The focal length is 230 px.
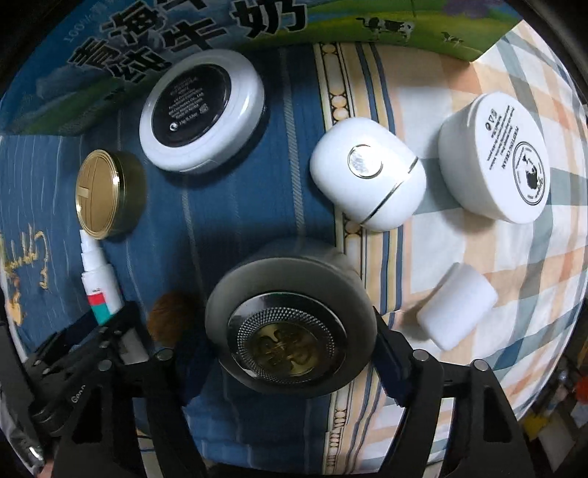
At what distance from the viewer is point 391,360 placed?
0.248ft

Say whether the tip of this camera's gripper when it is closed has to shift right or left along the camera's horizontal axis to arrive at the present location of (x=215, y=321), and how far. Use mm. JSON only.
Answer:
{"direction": "left", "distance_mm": 34}

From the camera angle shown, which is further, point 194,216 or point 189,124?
point 194,216

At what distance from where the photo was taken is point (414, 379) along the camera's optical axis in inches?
2.47

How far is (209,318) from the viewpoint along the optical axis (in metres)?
0.092

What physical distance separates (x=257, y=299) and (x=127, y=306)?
0.165 m

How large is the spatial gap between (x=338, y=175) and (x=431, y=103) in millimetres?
97

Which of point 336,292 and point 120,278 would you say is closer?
point 336,292

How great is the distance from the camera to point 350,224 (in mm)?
140

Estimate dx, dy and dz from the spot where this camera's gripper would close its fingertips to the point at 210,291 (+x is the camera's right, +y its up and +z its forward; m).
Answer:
(-0.064, 0.004, 0.038)

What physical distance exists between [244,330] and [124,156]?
0.569 ft

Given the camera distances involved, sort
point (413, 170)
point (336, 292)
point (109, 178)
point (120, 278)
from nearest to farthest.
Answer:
point (336, 292), point (413, 170), point (109, 178), point (120, 278)

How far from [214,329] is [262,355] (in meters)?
0.024

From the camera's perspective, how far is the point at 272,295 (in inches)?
3.22

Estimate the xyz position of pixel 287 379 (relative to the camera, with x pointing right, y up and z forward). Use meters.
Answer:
(-0.002, -0.057, 0.089)

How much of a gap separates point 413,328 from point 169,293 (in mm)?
196

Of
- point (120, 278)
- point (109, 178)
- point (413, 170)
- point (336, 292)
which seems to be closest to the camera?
point (336, 292)

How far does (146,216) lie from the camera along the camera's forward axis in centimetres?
16.1

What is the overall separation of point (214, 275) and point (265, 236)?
51 mm

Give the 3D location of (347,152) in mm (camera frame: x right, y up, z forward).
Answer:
(28, 50, 107)

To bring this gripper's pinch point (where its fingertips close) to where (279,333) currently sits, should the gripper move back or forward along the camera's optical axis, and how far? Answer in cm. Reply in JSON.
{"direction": "back", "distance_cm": 4.5}

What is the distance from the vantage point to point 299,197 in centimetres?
14.1

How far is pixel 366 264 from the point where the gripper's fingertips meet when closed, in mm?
57

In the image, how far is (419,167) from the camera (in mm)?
103

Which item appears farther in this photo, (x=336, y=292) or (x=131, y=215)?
(x=131, y=215)

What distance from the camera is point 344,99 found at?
121 mm

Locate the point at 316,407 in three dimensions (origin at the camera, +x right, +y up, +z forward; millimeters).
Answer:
(23, -152, 179)
